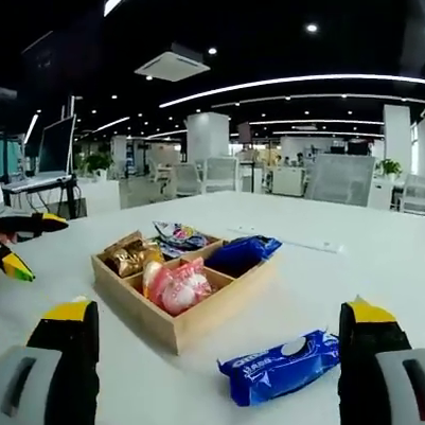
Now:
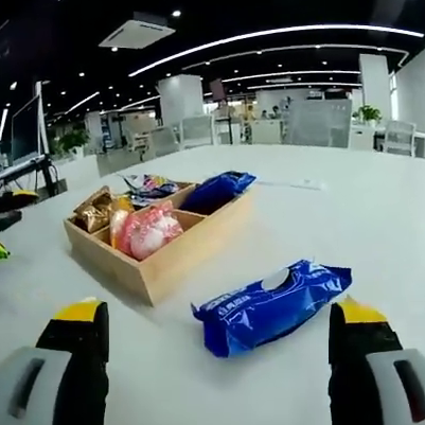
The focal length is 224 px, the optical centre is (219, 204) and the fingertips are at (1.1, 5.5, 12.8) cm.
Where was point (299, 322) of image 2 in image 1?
[310, 381]
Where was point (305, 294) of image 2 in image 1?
[317, 360]
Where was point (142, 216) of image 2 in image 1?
[174, 270]
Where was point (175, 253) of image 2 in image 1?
[204, 311]
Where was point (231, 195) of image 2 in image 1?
[258, 259]
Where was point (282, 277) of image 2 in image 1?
[299, 344]
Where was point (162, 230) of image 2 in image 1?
[193, 287]
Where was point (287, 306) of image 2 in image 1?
[301, 369]
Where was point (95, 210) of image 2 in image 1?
[128, 255]
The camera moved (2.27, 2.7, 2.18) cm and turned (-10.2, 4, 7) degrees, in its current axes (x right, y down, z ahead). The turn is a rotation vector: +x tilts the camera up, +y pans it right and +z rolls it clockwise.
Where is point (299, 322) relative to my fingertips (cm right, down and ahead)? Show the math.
Match in image 1: (310, 381)
Lens distortion: too large to triangulate
Estimated depth ≈ 13.5 cm
Right of the camera ≈ 5.6 cm
Down from the camera ≈ 8.4 cm
From the fingertips = (right, down, depth) − fingertips = (5.6, 8.4, 13.5) − (1.1, 5.5, 12.8) = (4.5, 2.9, 0.7) cm
Would closing now pinch that exact spot? no
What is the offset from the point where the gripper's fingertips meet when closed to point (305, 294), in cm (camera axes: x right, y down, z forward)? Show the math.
Match in image 1: (317, 360)
Lens distortion: too large to triangulate
Estimated depth ≈ 13.4 cm
Right of the camera ≈ 5.8 cm
Down from the camera ≈ 6.1 cm
From the fingertips = (right, down, depth) − fingertips = (5.8, 6.1, 13.4) − (1.1, 5.5, 12.8) = (4.7, 0.6, 0.6) cm
Would closing now pinch that exact spot? maybe
